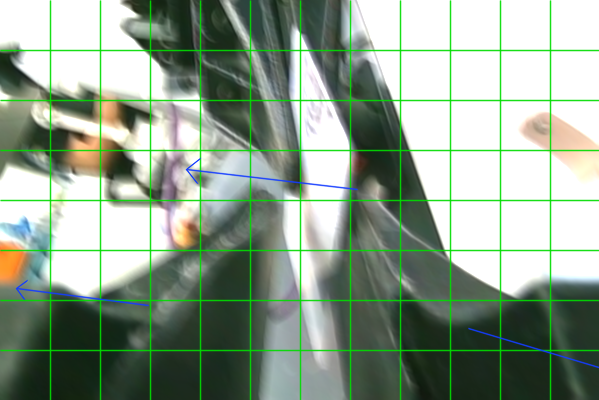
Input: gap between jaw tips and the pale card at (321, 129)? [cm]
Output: 3.4
